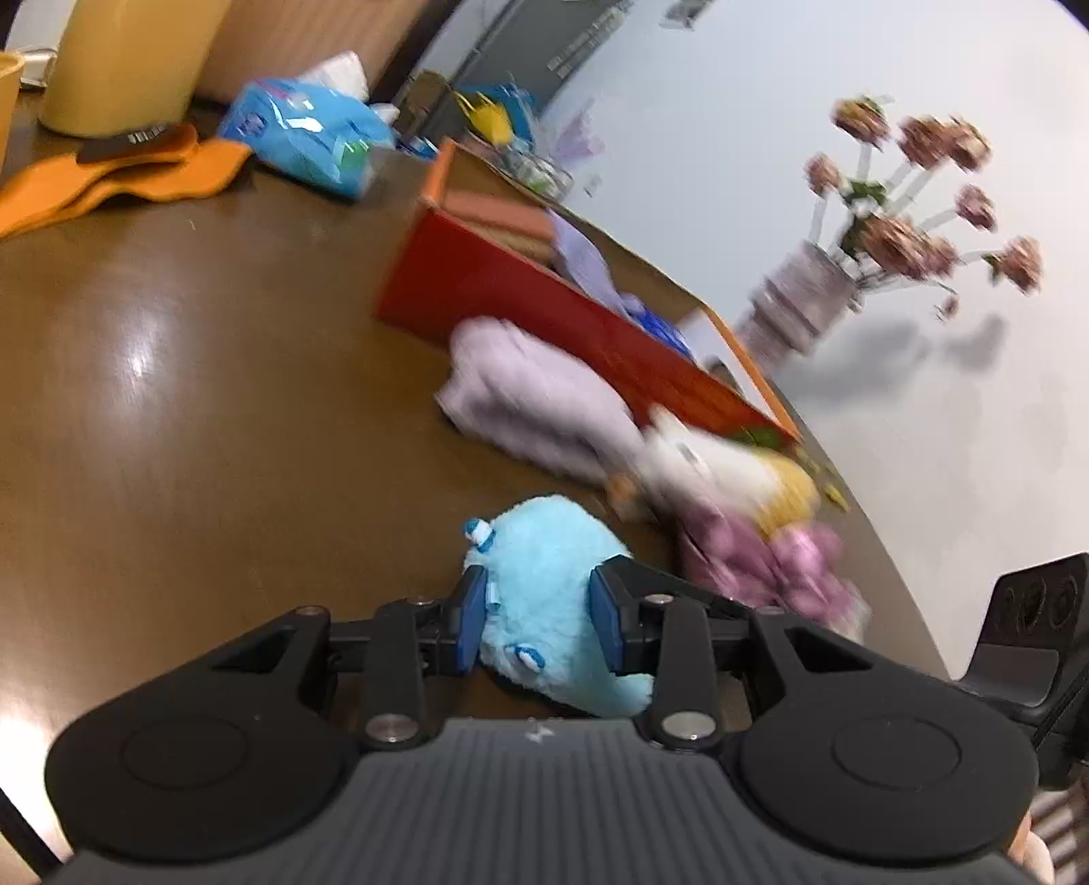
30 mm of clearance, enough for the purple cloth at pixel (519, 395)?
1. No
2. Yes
1
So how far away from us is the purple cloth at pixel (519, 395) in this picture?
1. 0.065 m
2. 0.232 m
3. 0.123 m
2
